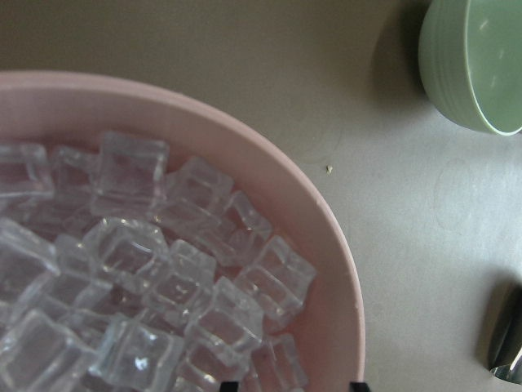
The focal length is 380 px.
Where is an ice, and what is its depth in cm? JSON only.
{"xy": [129, 181], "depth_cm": 13.4}
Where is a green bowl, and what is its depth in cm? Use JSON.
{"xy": [486, 73], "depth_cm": 32.8}
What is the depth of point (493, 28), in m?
0.320
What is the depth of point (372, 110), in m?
0.284
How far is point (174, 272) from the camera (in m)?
0.148
